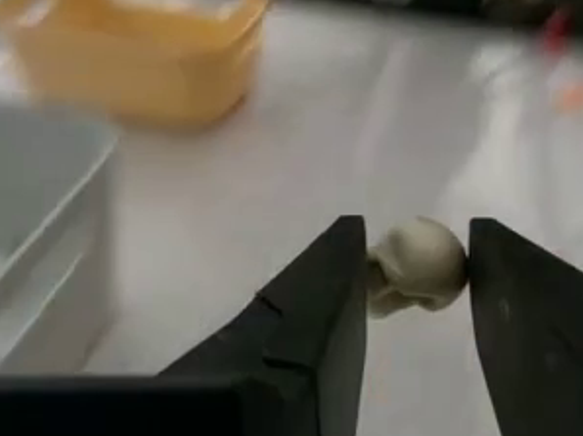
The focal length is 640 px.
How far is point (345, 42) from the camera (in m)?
0.514
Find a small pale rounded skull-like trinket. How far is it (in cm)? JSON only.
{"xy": [419, 261], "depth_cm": 10.3}
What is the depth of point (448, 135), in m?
0.411
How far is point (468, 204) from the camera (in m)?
0.353
